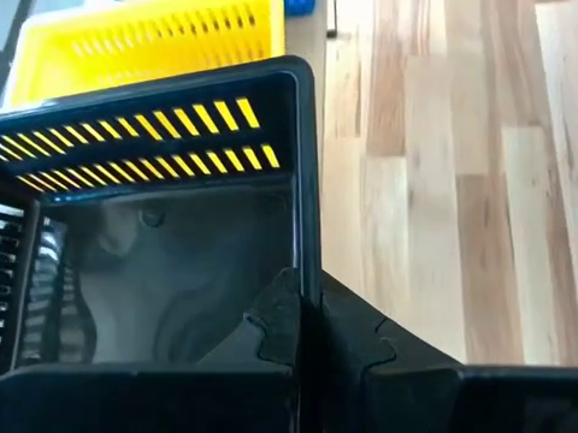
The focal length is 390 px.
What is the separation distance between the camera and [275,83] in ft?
0.380

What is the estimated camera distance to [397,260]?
0.365m

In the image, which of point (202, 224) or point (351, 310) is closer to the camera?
point (351, 310)

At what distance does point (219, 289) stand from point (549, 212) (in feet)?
1.083

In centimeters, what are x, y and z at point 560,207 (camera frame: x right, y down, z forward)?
(24.4, -0.8, 35.6)

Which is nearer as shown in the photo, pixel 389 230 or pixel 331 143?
pixel 389 230

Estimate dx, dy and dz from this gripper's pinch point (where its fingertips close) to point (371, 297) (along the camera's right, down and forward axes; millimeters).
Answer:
(69, 54, 248)

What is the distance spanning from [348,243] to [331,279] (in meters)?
0.284

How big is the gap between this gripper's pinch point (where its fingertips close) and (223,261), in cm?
6.2

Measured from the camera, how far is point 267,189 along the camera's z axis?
165 millimetres

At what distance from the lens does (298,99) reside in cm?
10.8

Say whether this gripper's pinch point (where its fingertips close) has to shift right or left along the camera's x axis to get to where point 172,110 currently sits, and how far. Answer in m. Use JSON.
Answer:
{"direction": "left", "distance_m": 0.045}

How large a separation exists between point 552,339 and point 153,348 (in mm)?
322

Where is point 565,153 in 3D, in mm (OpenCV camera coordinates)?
(258, -59, 371)

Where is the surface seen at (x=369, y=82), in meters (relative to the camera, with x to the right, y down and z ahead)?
(0.087, -0.147, 0.429)

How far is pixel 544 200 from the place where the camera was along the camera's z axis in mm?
361

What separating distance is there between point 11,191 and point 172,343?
0.351 ft

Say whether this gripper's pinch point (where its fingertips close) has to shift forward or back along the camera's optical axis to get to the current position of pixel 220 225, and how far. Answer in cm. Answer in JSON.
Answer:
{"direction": "forward", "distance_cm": 5.7}

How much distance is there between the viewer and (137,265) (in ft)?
0.558

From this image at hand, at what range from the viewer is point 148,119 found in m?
0.133

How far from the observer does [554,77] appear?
0.396 meters

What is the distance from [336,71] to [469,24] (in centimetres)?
15.1

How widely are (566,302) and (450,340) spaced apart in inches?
3.95

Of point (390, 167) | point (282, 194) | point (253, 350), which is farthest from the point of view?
point (390, 167)

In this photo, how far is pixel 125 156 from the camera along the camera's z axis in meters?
0.155

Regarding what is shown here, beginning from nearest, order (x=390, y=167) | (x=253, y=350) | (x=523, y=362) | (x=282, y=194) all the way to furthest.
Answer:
(x=253, y=350) → (x=282, y=194) → (x=523, y=362) → (x=390, y=167)
